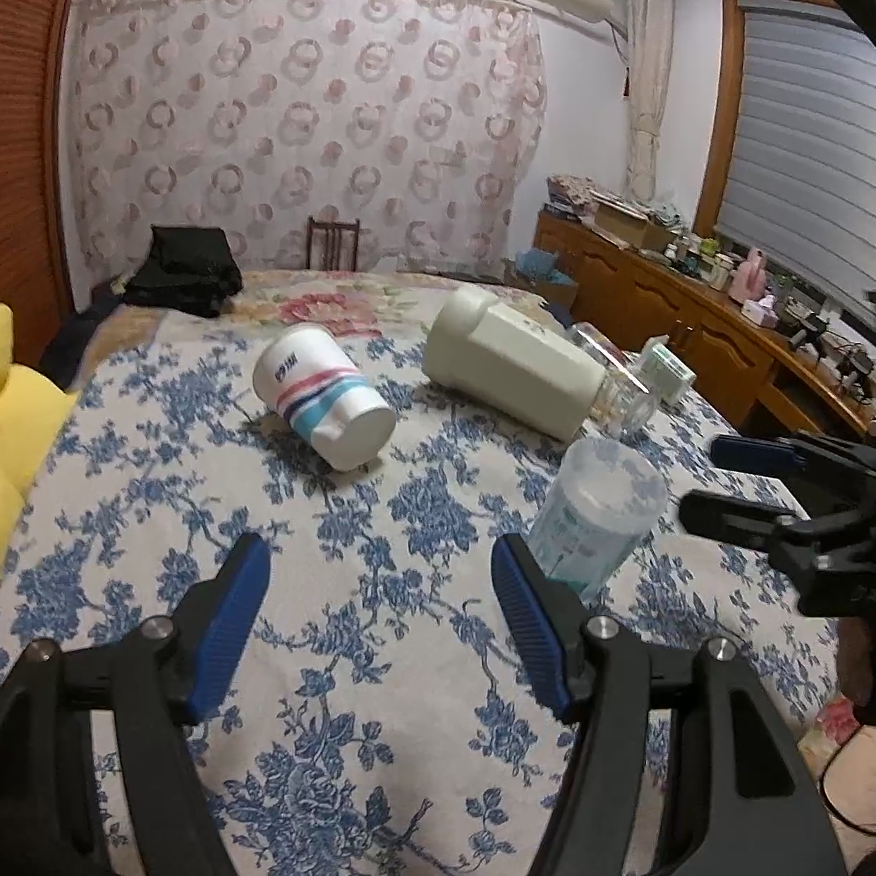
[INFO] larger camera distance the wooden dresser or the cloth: The wooden dresser
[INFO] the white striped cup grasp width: 2.3 inches
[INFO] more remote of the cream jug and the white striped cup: The cream jug
